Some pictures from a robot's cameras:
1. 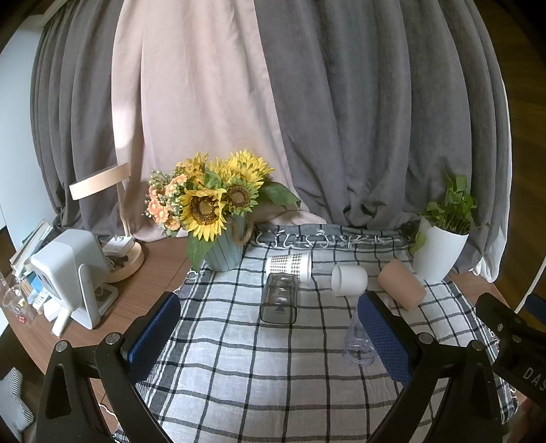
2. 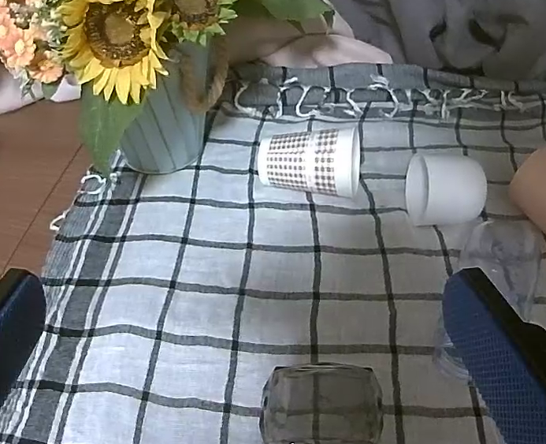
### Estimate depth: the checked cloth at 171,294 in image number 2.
15.6 in

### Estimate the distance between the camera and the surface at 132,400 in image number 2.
12.9 in

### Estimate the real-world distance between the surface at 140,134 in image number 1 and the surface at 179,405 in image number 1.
21.0 in

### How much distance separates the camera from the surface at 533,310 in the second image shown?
14.5 in

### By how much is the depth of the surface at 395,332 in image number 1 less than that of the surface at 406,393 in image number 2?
10.3 in

